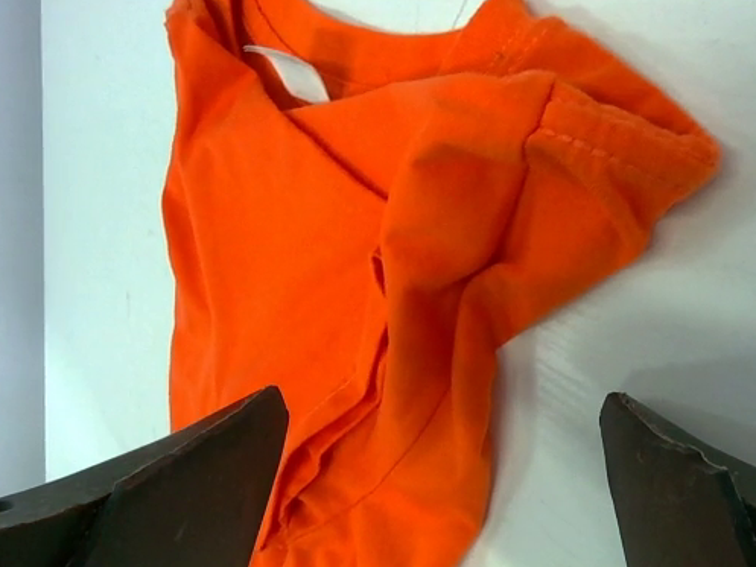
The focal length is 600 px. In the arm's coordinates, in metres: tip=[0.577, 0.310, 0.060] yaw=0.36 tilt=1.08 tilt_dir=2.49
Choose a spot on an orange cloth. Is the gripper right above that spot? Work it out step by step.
Orange cloth: at (530, 189)
Going straight down, the gripper lands at: (521, 393)
Offset right in the picture ≈ 0.019 m
Offset up in the picture ≈ 0.053 m
Picture right, in the arm's axes = (cos(yaw), sin(yaw)) = (cos(0.36), sin(0.36)) = (0.936, 0.352)
Picture up, in the arm's axes = (-sin(yaw), cos(yaw)) = (-0.352, 0.936)
Move = offset right * picture right + offset up * picture up = 0.019 * (0.936, 0.352) + 0.053 * (-0.352, 0.936) = (-0.001, 0.056) m
Target = tip + move = (0.577, 0.310) + (-0.001, 0.056) = (0.576, 0.366) m
Distance to move = sqrt((-0.001)^2 + 0.056^2) = 0.056 m
Lined up (within 0.02 m)? 0.056 >= 0.02, so no
